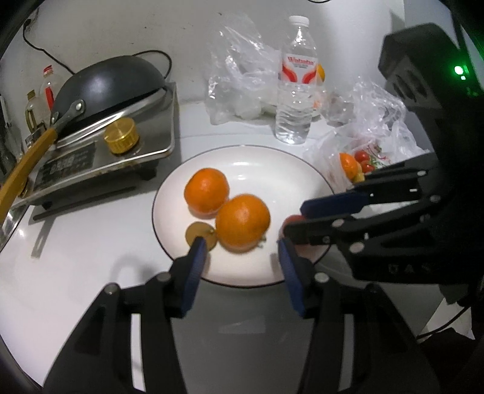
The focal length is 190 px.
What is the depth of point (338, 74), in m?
0.557
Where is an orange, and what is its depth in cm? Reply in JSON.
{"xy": [242, 220], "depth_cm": 12.7}
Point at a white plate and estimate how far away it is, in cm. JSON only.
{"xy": [278, 177], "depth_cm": 21.9}
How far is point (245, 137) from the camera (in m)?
0.325
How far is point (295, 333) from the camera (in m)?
0.107
